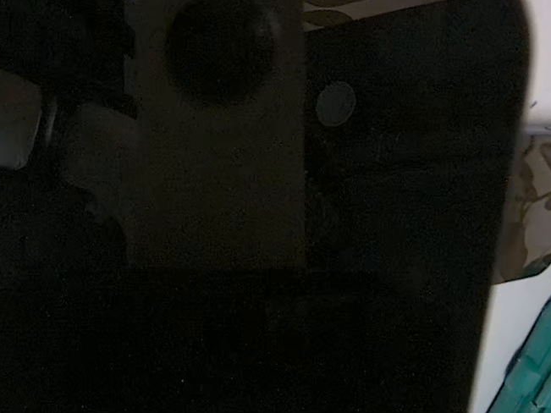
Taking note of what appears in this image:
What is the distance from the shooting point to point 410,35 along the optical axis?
67mm

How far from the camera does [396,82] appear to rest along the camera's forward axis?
0.068m

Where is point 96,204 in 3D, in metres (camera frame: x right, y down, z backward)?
(-0.022, 0.000, -0.066)

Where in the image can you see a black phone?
(182, 308)

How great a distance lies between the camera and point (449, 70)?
2.72 inches

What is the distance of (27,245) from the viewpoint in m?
0.066

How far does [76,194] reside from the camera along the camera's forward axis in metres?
0.066

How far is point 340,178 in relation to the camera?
70 mm

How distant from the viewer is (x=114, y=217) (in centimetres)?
6.7

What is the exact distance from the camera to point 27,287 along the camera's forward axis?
67 millimetres
